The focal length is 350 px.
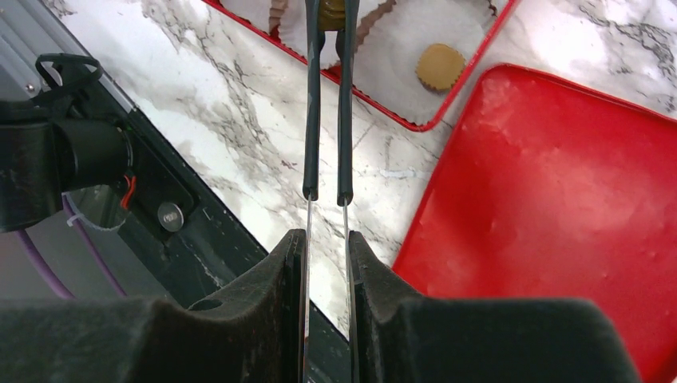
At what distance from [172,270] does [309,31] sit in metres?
0.298

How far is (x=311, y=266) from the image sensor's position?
1.017 feet

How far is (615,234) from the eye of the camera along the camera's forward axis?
0.755 feet

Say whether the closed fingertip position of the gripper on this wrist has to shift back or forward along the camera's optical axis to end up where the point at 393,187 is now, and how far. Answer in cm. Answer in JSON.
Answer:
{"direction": "forward", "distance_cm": 12.2}

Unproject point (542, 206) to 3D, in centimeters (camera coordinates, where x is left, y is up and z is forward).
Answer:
(-14.1, -0.9, 24.0)

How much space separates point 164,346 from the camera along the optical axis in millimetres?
33

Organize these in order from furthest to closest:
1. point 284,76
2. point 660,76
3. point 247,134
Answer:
point 247,134 → point 284,76 → point 660,76

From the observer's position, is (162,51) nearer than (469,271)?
No

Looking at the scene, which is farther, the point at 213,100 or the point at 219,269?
the point at 219,269

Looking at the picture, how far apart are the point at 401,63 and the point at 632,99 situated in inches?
5.71

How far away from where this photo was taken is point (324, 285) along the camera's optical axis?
310 millimetres

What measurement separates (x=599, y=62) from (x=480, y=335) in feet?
0.831

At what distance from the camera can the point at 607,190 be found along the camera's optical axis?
0.226m

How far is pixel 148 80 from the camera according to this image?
31.6 cm

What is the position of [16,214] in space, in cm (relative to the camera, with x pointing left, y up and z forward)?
(21.6, -1.4, 22.9)

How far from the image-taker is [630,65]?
0.686 ft

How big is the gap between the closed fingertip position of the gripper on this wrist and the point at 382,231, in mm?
139

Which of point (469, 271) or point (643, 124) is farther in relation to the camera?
point (469, 271)

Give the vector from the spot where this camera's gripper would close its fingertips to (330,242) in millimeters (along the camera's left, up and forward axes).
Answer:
(3, -24, 149)

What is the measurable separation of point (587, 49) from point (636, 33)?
2.5cm

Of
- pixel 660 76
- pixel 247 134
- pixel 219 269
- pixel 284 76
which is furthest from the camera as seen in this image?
pixel 219 269

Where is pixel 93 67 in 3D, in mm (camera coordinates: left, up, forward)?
(235, 120, 326)

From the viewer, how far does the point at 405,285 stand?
0.283 feet

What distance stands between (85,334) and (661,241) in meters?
0.302

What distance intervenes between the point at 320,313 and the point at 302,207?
0.334ft

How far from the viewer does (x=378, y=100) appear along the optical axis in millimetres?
253

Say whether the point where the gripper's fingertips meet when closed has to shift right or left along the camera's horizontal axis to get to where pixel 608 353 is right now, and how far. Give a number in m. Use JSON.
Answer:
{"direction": "right", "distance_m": 0.030}
